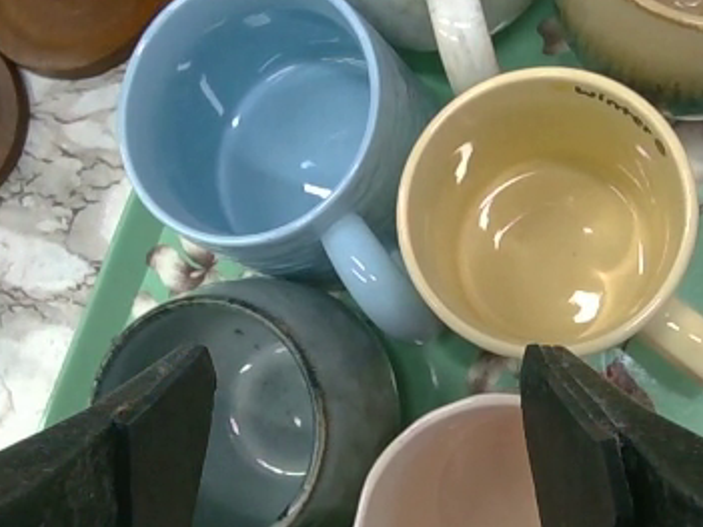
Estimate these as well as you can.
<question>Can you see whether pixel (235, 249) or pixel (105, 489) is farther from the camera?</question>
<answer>pixel (235, 249)</answer>
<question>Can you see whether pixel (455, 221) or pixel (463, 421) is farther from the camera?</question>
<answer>pixel (455, 221)</answer>
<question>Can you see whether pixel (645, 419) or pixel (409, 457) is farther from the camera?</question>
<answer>pixel (409, 457)</answer>
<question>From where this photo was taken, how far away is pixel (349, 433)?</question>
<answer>roughly 0.239 meters</answer>
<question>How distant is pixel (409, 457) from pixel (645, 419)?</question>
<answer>roughly 0.131 meters</answer>
